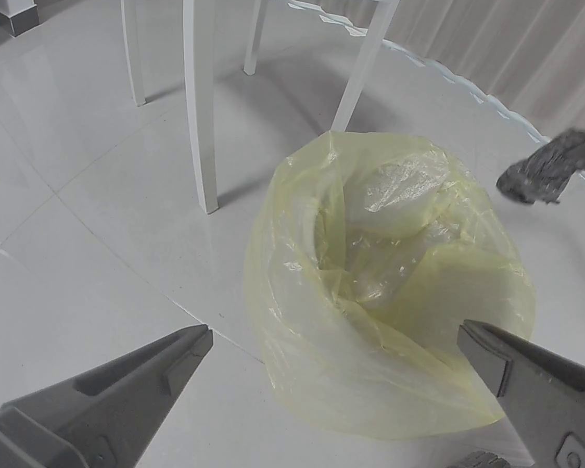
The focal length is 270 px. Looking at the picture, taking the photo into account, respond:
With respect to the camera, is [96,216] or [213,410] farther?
[96,216]

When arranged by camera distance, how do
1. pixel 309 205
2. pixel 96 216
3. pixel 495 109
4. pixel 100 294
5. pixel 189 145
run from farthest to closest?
pixel 495 109
pixel 189 145
pixel 96 216
pixel 100 294
pixel 309 205

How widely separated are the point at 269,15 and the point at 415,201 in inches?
50.49

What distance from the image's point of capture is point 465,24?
0.89m

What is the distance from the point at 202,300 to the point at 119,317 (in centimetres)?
13.0

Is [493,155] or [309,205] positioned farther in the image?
[493,155]

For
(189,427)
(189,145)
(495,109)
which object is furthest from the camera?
(495,109)

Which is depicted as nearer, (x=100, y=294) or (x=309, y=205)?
(x=309, y=205)

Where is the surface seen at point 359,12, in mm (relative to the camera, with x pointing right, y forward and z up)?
(328, 1097, 1154)

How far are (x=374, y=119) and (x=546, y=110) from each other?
1122 millimetres

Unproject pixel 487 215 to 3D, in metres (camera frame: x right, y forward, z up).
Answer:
(0.219, 0.257, 0.015)

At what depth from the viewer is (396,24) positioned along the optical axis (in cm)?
105.7

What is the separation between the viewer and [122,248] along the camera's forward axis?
1.377 ft

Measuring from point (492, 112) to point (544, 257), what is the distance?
0.84 metres

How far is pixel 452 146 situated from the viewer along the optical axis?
0.76m

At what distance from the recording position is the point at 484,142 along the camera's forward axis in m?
0.84

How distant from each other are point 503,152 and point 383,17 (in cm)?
84.1

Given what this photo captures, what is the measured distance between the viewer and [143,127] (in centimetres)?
55.2

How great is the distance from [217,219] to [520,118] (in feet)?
5.14

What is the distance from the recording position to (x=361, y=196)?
28.8 cm

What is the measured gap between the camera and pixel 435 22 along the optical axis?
937 millimetres

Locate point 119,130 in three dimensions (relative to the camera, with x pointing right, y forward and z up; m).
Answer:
(-0.400, 0.534, 0.220)

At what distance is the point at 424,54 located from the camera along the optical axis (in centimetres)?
108.8
